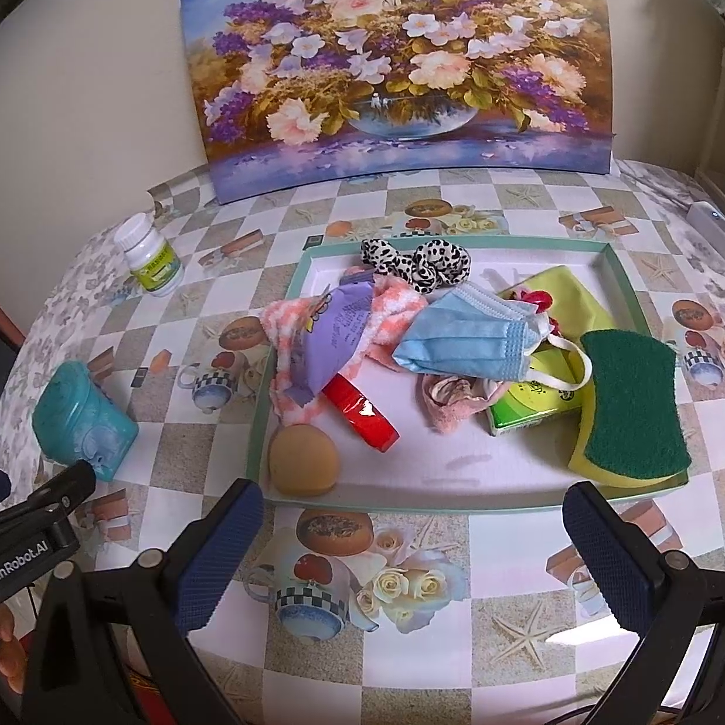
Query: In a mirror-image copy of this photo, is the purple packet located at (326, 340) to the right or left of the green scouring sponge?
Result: Right.
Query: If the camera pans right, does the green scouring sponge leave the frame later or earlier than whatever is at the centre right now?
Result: Later.
